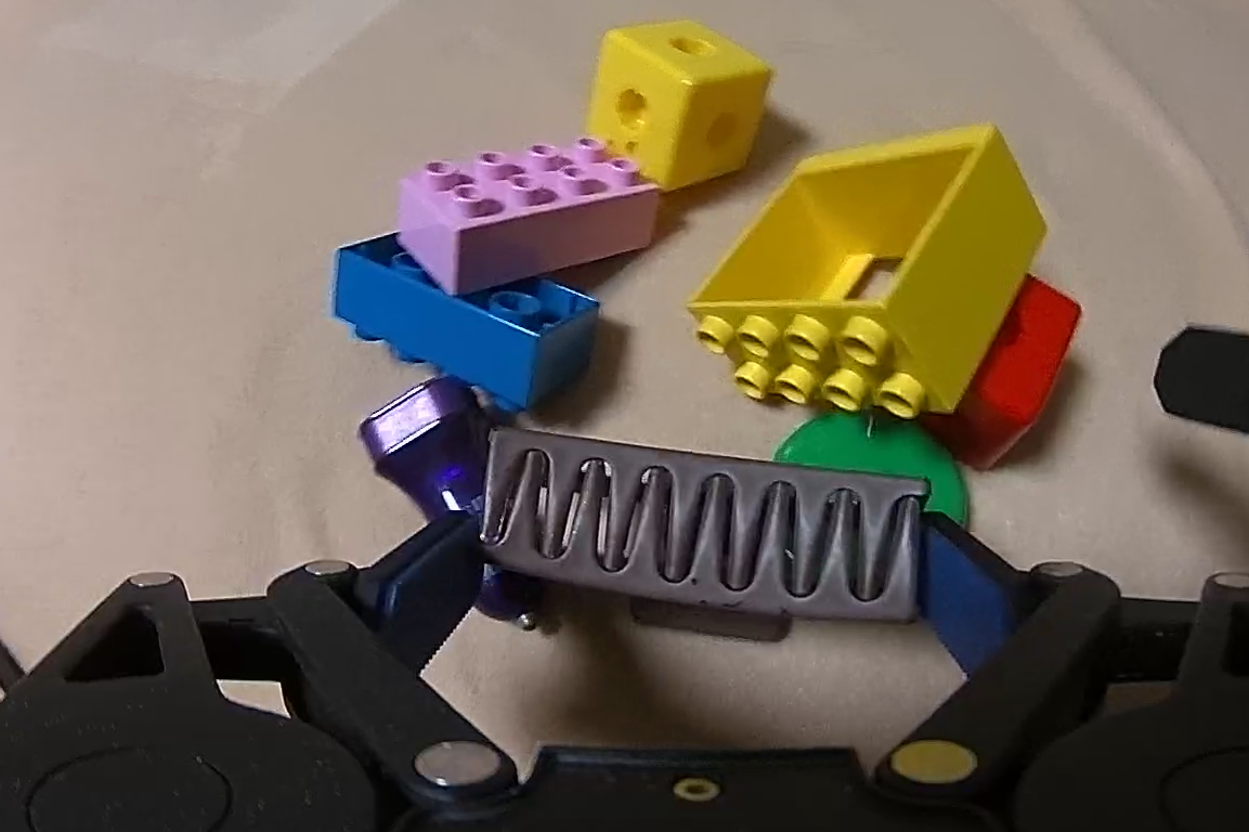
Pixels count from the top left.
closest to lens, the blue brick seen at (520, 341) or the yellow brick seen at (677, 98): blue brick
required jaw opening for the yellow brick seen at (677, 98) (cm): 4.9
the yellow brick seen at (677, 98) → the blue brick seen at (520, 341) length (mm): 77
